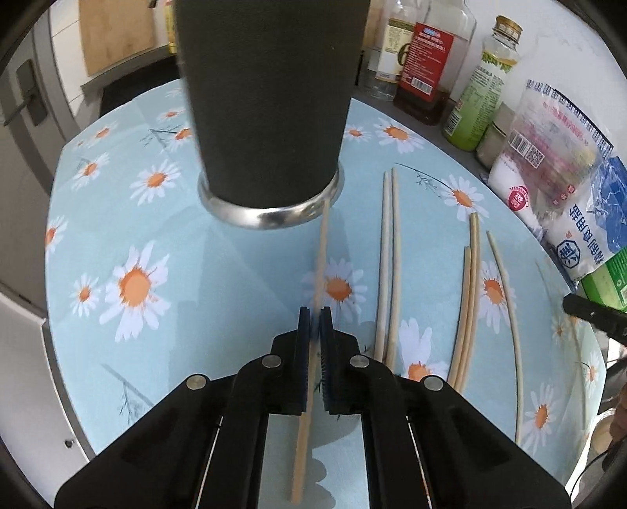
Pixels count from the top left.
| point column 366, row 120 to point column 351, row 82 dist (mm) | 159 |
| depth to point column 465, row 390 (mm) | 113 |
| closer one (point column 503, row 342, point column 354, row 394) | point column 354, row 394 |
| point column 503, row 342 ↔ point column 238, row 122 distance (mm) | 222 |
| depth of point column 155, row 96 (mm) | 276 |
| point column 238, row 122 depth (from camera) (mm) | 101 |
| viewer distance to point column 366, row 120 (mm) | 249 |
